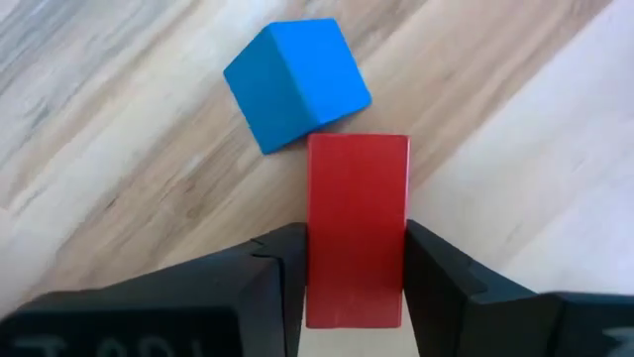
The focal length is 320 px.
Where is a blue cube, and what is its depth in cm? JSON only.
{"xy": [296, 84], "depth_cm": 8.6}
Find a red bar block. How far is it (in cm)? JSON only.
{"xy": [358, 198], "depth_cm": 9.4}
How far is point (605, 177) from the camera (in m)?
0.11
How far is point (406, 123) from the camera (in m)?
0.11
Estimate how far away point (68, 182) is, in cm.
10.3
